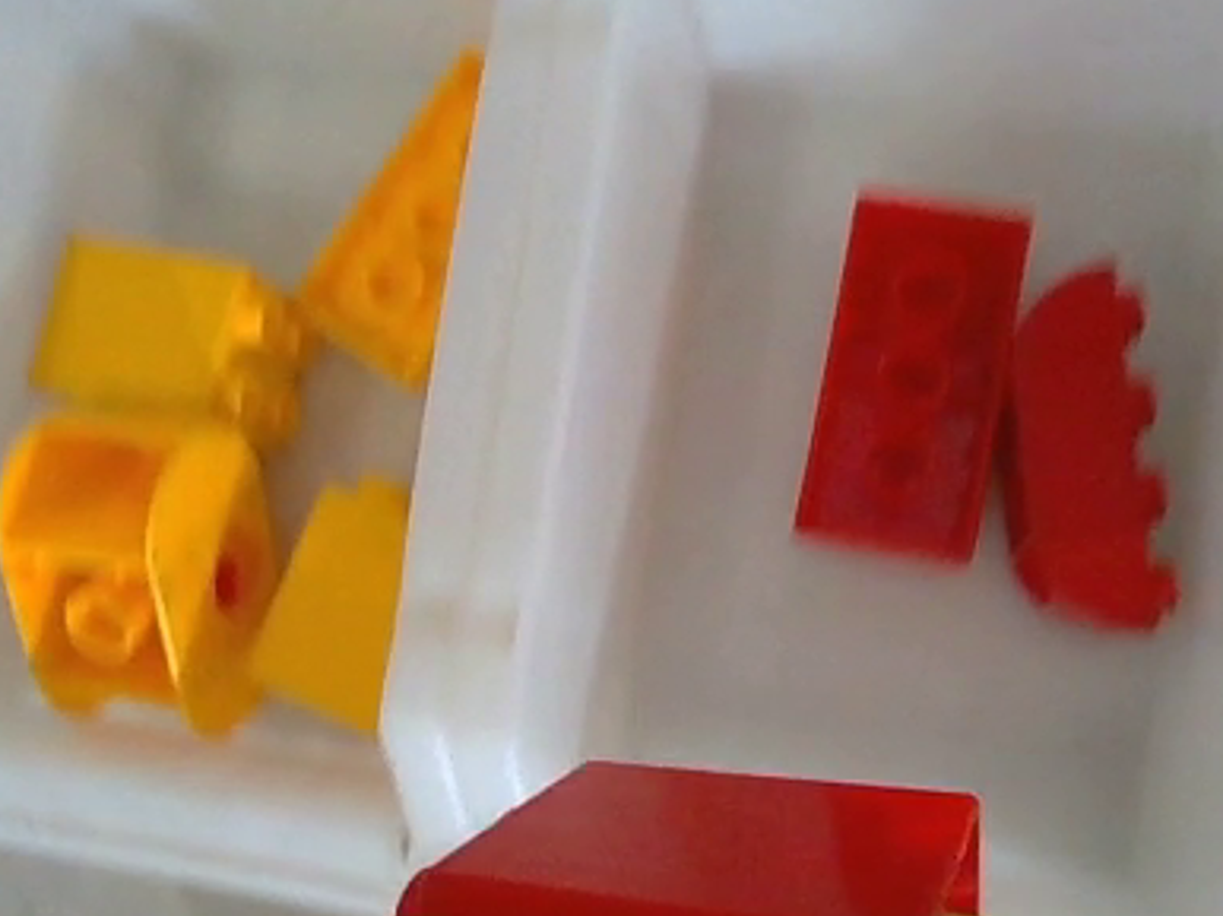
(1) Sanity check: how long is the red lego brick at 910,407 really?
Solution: My estimate is 0.063 meters.
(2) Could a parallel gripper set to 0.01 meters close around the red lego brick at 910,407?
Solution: no
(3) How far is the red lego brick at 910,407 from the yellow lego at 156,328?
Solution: About 0.143 meters.
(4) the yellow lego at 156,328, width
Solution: I'd estimate 0.031 meters.
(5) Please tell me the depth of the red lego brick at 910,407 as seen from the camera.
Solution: It's about 0.225 meters away.
